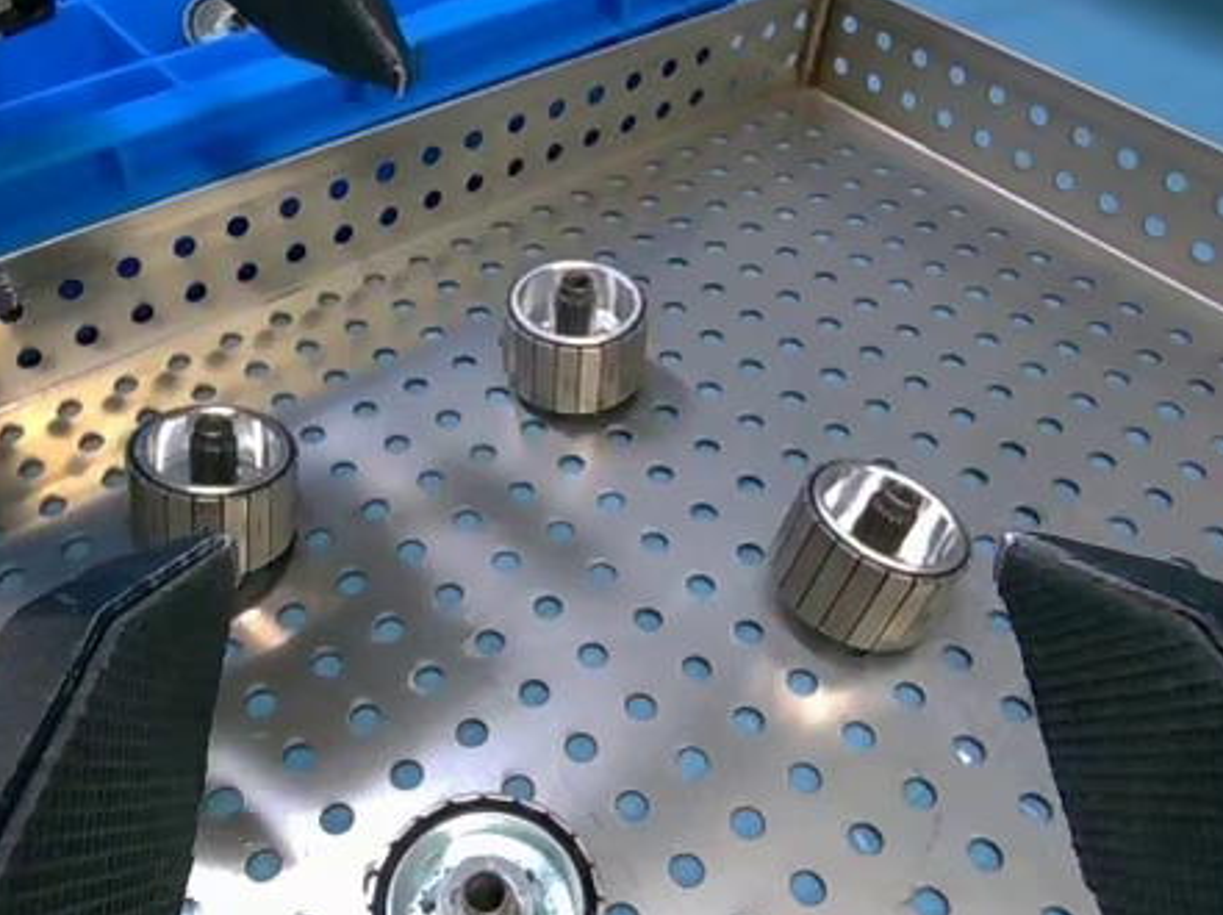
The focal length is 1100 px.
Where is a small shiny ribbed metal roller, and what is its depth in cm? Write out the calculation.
Location: (872, 553)
Endpoints: (789, 516), (944, 598)
Apparent span = √((944 - 789)² + (598 - 516)²) = 175 px
True span ≈ 3.3 cm
Depth = focal length × true span / apparent span = 1100 × 3.3 / 175 = 20.7 cm
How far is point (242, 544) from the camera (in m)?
0.229
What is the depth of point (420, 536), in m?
0.247
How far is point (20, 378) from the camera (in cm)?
27.4
